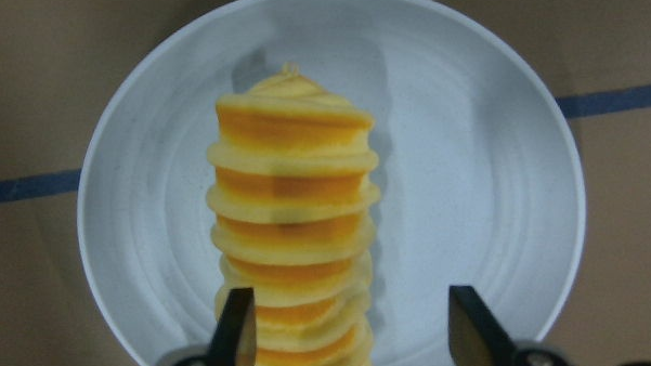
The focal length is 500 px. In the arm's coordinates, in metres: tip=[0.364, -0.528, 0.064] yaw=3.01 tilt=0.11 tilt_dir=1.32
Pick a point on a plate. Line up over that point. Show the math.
Plate: at (480, 209)
Spot straight below the gripper: (345, 269)
Offset right in the image ≈ 0.061 m
Offset up in the image ≈ 0.008 m
Image right, in the arm's axes = (cos(yaw), sin(yaw)) = (cos(3.01), sin(3.01)) = (-0.991, 0.131)
Image up, in the arm's axes = (-sin(yaw), cos(yaw)) = (-0.131, -0.991)
Move = offset right · image right + offset up · image up = 0.061 · (-0.991, 0.131) + 0.008 · (-0.131, -0.991) = (-0.061, 0.000) m
Target = tip + move = (0.364, -0.528) + (-0.061, 0.000) = (0.303, -0.528) m
Distance to move = √((-0.061)² + 0.000²) = 0.061 m
Already lined up (within 0.02 m)? 0.061 ≥ 0.02, so no
